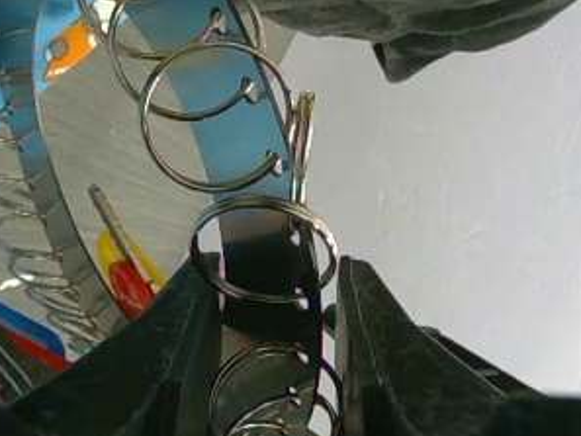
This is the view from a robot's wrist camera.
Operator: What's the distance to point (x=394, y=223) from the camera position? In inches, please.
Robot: Roughly 27.6 inches.
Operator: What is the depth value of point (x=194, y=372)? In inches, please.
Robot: Roughly 3.9 inches.
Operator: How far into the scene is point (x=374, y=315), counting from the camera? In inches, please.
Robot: Roughly 4.4 inches.
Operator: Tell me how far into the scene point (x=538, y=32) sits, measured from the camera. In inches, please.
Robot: Roughly 27.7 inches.
